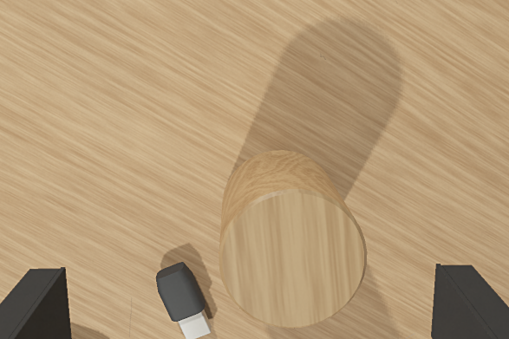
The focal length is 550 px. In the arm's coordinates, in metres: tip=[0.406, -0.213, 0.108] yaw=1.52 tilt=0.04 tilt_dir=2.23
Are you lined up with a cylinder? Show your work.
Cylinder: pixel (288, 242)
Where the gripper would land: (247, 241)
Offset right in the image ≈ 0.014 m
Offset up in the image ≈ 0.000 m
Image right, in the arm's axes = (cos(yaw), sin(yaw)) = (cos(1.52), sin(1.52)) = (0.051, 0.999)
Image up, in the arm's axes = (-sin(yaw), cos(yaw)) = (-0.999, 0.051)
Move = offset right * image right + offset up * image up = 0.014 * (0.051, 0.999) + 0.000 * (-0.999, 0.051) = (0.001, 0.014) m
Target = tip + move = (0.406, -0.213) + (0.001, 0.014) = (0.407, -0.199) m
Distance to move = sqrt(0.001^2 + 0.014^2) = 0.014 m
Lined up (within 0.02 m)? 0.014 < 0.02, so yes
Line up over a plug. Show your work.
Plug: pixel (183, 300)
Where the gripper would land: (247, 241)
Offset right in the image ≈ -0.027 m
Offset up in the image ≈ -0.046 m
Image right, in the arm's axes = (cos(yaw), sin(yaw)) = (cos(1.52), sin(1.52)) = (0.051, 0.999)
Image up, in the arm's axes = (-sin(yaw), cos(yaw)) = (-0.999, 0.051)
Move = offset right * image right + offset up * image up = -0.027 * (0.051, 0.999) + (-0.046) * (-0.999, 0.051) = (0.045, -0.029) m
Target = tip + move = (0.406, -0.213) + (0.045, -0.029) = (0.451, -0.242) m
Distance to move = sqrt(0.045^2 + (-0.029)^2) = 0.054 m
Lined up to begin with (within 0.02 m)? 0.054 >= 0.02, so no
